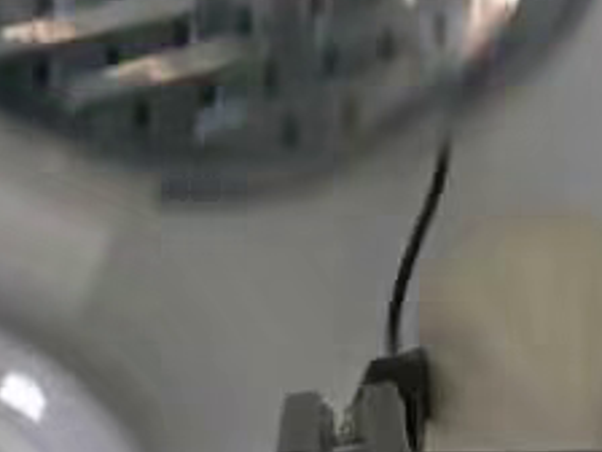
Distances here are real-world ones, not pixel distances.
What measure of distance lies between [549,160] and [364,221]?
125 millimetres

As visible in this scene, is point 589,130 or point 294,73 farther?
point 589,130

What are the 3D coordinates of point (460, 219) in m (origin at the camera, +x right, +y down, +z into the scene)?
(0.095, -0.004, 0.521)

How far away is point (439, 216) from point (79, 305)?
0.196 metres

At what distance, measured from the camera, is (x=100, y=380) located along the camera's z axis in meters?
0.484

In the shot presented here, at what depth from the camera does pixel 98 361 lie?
484mm

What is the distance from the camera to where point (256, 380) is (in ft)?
1.638

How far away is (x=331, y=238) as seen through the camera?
50.8cm

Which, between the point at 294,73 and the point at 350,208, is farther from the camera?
the point at 350,208

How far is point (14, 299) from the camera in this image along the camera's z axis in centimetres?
47.7

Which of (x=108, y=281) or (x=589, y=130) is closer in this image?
(x=108, y=281)

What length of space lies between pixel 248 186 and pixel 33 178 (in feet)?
0.279

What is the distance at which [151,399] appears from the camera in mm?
489

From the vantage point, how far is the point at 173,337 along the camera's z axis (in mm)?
492

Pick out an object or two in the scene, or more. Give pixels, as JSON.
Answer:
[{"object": "black power cord", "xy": [417, 238]}]

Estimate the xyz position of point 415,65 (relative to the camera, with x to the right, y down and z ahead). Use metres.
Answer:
(0.044, -0.061, 0.336)

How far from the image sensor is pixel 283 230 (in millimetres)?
502

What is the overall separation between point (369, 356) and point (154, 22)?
0.241 m
